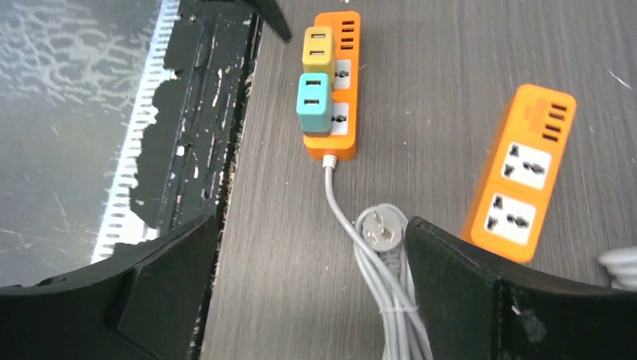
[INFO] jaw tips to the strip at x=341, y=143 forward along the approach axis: 6 inches
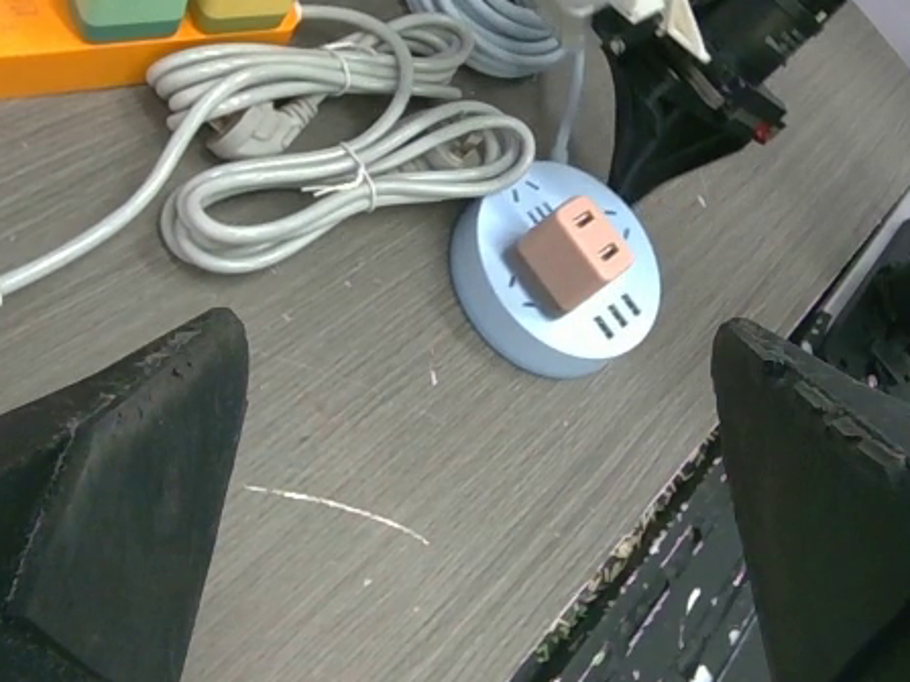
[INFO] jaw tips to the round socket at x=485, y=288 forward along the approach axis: 6 inches
